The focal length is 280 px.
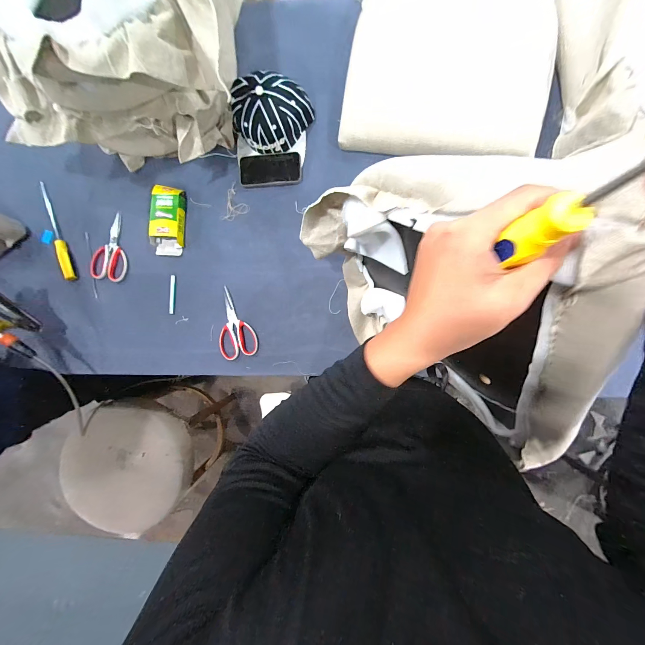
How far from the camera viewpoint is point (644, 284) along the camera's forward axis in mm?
195

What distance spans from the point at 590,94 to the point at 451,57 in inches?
11.91

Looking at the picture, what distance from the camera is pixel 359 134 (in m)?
0.671

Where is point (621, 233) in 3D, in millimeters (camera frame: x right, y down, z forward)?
(185, -55, 174)

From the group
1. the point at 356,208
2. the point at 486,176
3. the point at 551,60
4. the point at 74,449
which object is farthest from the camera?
the point at 74,449

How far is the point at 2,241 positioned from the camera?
0.736m

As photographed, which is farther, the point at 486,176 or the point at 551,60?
the point at 551,60

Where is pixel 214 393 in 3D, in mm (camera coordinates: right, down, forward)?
(-612, 402, 1603)

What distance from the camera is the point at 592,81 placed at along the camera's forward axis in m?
0.568

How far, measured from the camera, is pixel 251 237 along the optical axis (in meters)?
0.761

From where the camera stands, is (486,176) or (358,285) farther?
(358,285)

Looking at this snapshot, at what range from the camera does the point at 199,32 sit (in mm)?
463

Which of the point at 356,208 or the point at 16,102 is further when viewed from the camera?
the point at 16,102

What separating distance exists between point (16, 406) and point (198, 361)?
415mm

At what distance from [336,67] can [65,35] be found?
553 mm

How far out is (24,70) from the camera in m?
0.464

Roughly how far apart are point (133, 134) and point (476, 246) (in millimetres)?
822

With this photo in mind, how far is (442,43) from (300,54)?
13.62 inches

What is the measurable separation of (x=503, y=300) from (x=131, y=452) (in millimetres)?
1232

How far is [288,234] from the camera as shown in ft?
2.459

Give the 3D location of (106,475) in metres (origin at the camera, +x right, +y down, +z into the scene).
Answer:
(-0.764, 0.540, 0.999)

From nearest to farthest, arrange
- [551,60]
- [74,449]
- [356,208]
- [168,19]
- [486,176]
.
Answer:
[486,176] < [356,208] < [168,19] < [551,60] < [74,449]

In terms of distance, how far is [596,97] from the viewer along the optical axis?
56.9cm
